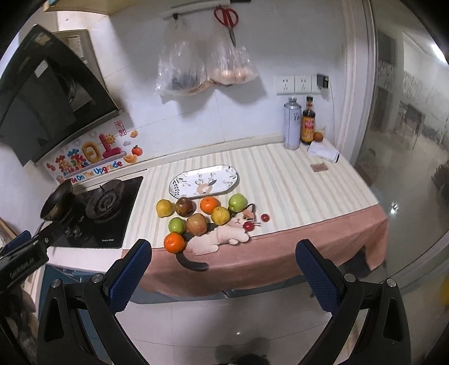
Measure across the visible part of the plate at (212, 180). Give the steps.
True span ≈ 28.2 cm
Edge pixels: (168, 188), (237, 176)
Span in the image = √((237 - 168)² + (188 - 176)²) = 70 px
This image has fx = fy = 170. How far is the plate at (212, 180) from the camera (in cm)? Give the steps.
Depth = focal length · true span / span in the image = 170 · 28.2 / 70 = 68.5 cm
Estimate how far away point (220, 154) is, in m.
0.834
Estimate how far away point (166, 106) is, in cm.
65.7
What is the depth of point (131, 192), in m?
0.747
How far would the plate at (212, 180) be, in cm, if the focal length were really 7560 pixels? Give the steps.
Depth = focal length · true span / span in the image = 7560 · 28.2 / 70 = 3045.6 cm
